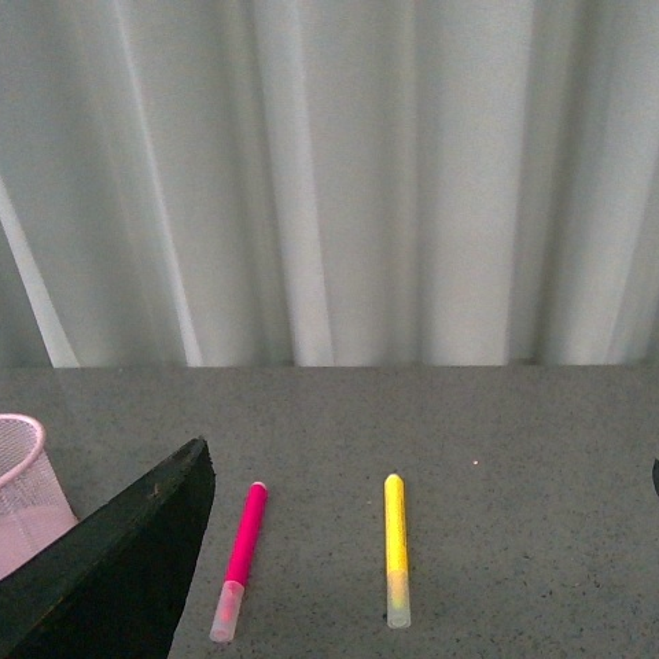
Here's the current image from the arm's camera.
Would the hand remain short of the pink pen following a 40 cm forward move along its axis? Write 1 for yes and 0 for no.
0
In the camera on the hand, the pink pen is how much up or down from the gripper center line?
Go 27.3 cm down.
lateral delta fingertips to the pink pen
Around 11.4 cm left.
